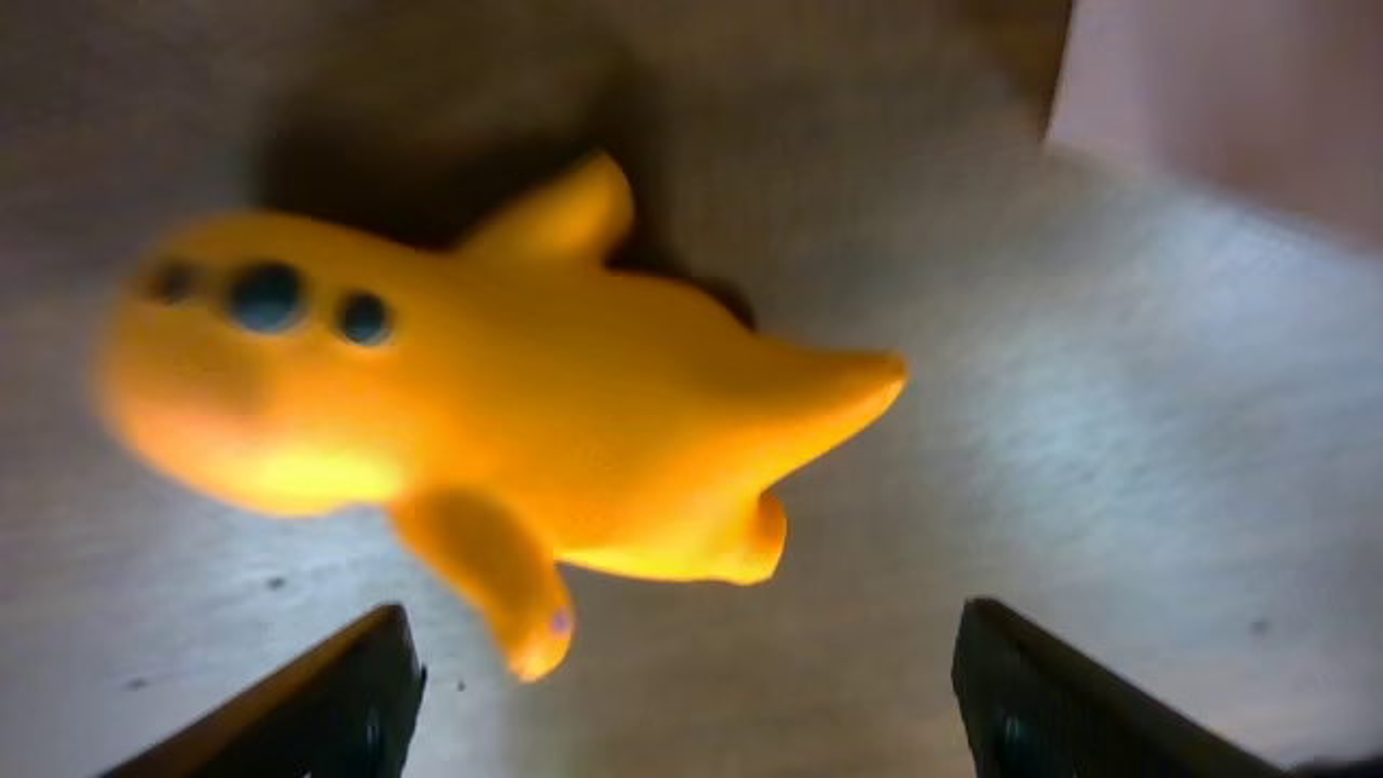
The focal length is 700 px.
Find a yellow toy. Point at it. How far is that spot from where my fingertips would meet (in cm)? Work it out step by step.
Where the fingertips would meet: at (687, 639), depth: about 9.5 cm
Yellow toy: at (491, 387), depth: about 13.1 cm
Forward = object depth - fingertip depth = 13.1 - 9.5 = 3.6 cm
Right of the fingertips: about -3.7 cm
Down from the fingertips: about -3.4 cm
Distance = sqrt(forward^2 + right^2 + down^2) = sqrt(3.6^2 + (-3.7)^2 + (-3.4)^2) = 6.2 cm
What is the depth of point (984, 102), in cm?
16.1
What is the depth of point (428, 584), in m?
0.227
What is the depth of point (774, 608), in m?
0.238
